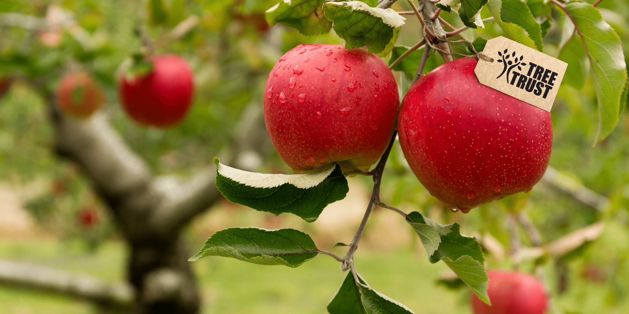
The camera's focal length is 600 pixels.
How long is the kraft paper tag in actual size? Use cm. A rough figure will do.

I'd say 4 cm.

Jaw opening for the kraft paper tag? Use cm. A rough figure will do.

Looks like 3 cm.

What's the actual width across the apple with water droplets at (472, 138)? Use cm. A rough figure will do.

Close to 8 cm.

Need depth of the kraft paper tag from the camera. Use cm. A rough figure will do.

That's 31 cm.

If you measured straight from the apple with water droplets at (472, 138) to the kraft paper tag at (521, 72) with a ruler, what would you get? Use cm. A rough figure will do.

I'd say 4 cm.

